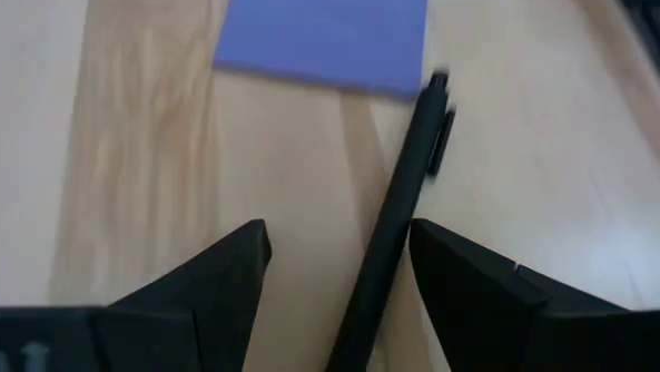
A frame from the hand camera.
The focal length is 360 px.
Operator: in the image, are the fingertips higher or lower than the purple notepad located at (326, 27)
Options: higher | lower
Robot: lower
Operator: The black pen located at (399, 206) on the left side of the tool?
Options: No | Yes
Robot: No
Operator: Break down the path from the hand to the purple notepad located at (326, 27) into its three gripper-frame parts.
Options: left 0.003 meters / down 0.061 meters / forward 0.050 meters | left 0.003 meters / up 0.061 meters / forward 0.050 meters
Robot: left 0.003 meters / up 0.061 meters / forward 0.050 meters
